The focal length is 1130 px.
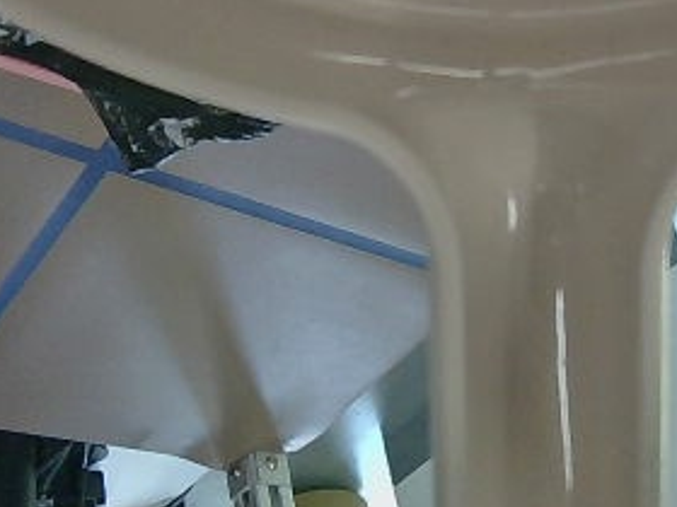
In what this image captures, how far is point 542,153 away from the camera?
14.6cm

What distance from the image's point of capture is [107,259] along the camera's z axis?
581mm

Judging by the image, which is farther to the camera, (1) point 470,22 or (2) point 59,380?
(2) point 59,380

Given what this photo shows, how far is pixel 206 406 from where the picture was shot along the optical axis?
0.708 metres

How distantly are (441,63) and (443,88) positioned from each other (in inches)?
0.48

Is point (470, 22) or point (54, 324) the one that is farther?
point (54, 324)

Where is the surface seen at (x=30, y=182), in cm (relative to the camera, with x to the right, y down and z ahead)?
(-13.7, -3.1, 53.0)

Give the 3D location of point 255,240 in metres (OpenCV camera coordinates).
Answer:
(-0.042, -0.006, 0.587)

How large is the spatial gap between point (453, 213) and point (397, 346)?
552 millimetres

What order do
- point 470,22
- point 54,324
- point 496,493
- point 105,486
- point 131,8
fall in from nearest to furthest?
point 496,493 → point 131,8 → point 470,22 → point 54,324 → point 105,486

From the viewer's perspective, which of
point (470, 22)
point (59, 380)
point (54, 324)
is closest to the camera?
point (470, 22)

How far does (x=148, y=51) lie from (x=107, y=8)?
1.2 centimetres

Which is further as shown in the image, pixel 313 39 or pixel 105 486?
pixel 105 486

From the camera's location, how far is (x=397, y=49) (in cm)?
16.9

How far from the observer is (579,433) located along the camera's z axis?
0.459 feet

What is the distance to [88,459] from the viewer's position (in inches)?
33.10

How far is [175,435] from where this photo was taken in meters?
0.729

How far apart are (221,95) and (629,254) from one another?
5.6cm

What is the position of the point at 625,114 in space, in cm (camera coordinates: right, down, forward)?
(3.7, -1.8, 14.6)

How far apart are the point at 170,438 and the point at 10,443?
0.413 ft

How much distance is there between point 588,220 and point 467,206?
16 mm

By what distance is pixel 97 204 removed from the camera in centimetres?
54.7

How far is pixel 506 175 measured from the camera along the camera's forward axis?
145 mm
